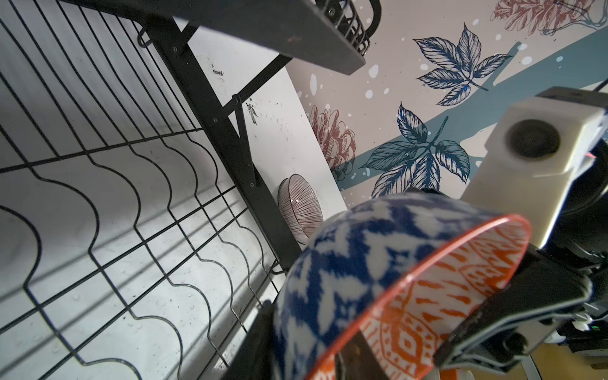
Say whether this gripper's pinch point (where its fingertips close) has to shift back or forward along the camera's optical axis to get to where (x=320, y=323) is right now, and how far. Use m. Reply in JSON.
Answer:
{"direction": "back", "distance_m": 0.035}

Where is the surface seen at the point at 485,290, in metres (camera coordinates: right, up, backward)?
(0.090, -0.049, -0.105)

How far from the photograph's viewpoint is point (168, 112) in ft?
0.888

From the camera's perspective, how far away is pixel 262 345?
70mm

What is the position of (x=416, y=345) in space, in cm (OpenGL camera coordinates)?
(6.4, -8.4, -12.0)

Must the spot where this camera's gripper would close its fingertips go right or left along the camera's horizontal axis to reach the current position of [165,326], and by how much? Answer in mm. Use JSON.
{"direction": "left", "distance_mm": 131}

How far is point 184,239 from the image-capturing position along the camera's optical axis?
0.240m

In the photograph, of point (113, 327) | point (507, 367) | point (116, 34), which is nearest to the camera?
point (507, 367)

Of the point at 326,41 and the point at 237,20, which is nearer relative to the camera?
the point at 237,20

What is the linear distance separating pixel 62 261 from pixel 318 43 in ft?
0.756

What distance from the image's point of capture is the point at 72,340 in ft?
0.512

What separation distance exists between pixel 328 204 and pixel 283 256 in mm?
307

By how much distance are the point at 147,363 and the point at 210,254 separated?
0.105 m

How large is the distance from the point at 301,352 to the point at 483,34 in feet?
2.493

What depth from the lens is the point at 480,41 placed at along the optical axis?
0.535 meters

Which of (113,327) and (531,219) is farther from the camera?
(113,327)

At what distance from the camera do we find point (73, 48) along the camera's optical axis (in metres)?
0.197

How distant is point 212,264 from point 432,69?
69.4 cm

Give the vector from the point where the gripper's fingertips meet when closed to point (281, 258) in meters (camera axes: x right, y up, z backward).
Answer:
(-0.033, -0.056, -0.242)

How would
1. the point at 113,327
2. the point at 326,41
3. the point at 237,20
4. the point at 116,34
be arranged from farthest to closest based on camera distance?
1. the point at 116,34
2. the point at 113,327
3. the point at 326,41
4. the point at 237,20

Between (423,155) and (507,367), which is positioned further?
(423,155)

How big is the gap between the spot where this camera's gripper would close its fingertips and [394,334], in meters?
0.071

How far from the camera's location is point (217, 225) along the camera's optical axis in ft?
0.935

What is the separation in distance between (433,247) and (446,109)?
68.7cm

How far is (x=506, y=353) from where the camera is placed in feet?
0.371

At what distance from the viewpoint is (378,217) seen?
75 mm

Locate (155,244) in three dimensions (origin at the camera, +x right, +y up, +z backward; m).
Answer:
(-0.148, -0.056, -0.215)
